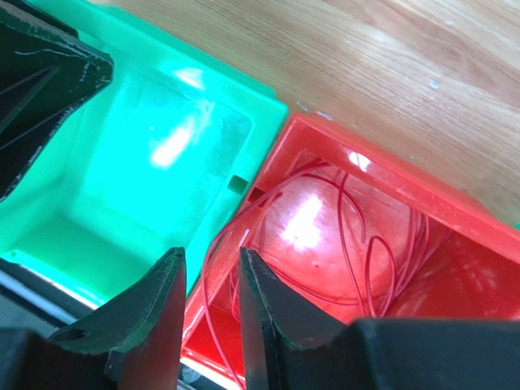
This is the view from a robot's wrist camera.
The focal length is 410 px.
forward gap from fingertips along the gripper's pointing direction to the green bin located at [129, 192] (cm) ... 9.7
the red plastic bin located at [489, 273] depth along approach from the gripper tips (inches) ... 0.3
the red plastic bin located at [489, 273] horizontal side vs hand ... right
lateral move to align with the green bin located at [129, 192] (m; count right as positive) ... -0.054
